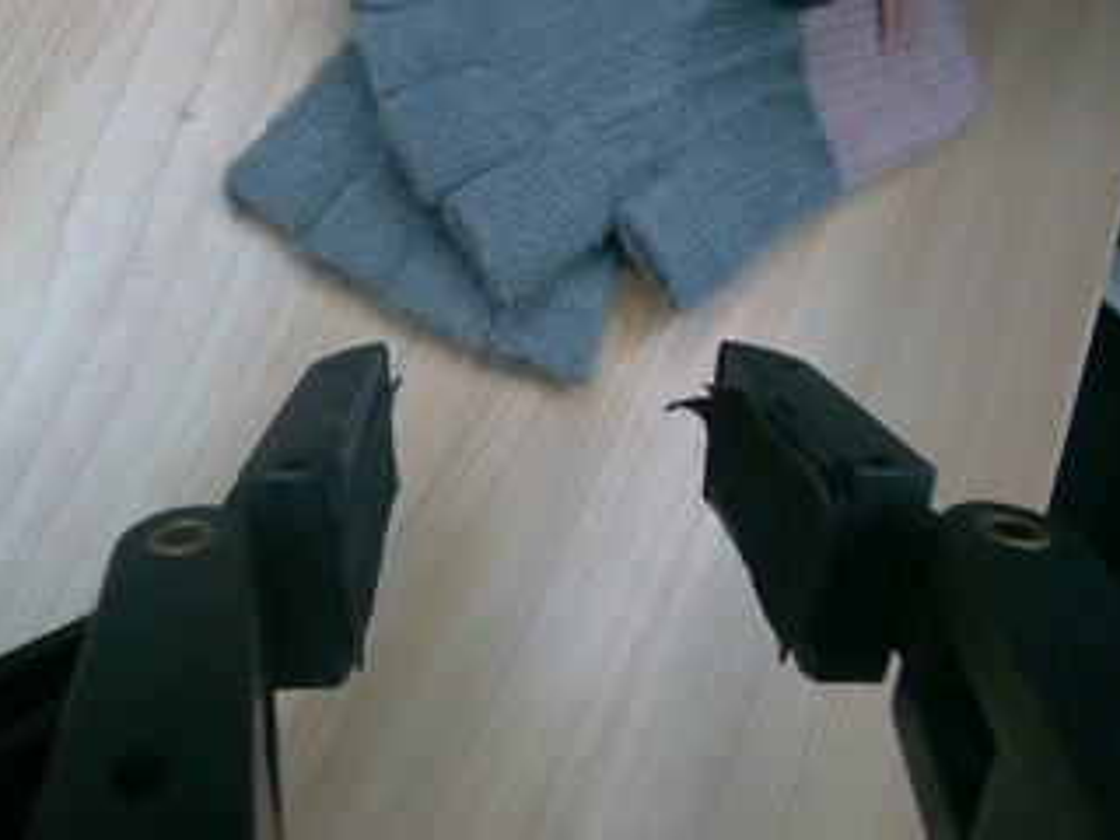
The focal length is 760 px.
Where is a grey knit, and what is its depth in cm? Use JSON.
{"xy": [316, 180], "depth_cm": 17.3}
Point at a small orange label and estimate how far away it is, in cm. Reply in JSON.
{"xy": [904, 43], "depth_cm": 20.1}
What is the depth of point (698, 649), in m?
0.17
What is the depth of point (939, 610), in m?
0.07
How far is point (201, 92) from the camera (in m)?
0.18
